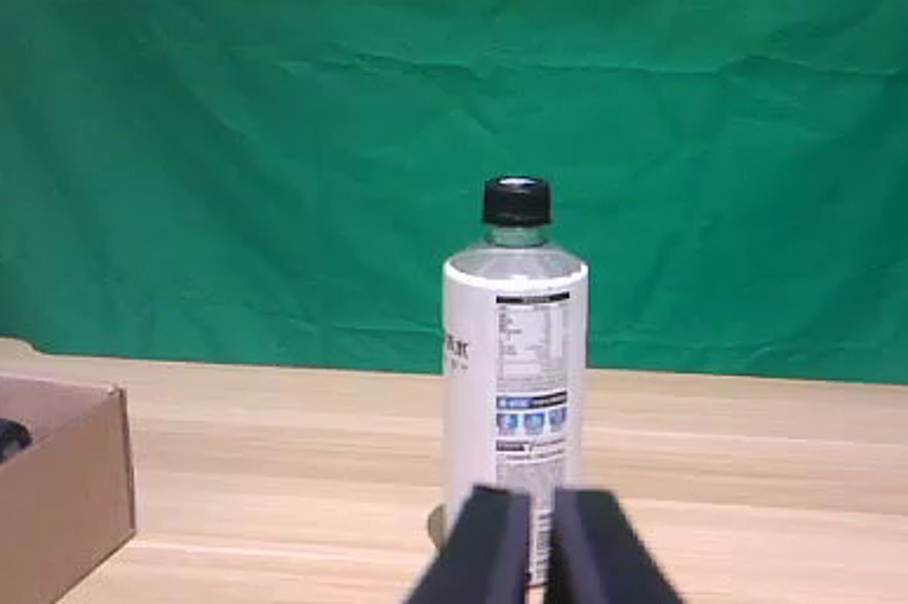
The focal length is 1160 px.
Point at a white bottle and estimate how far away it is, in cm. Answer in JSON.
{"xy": [513, 290], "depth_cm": 49.4}
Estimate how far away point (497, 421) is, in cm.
51.4
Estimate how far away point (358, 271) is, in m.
1.090
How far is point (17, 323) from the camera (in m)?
1.146
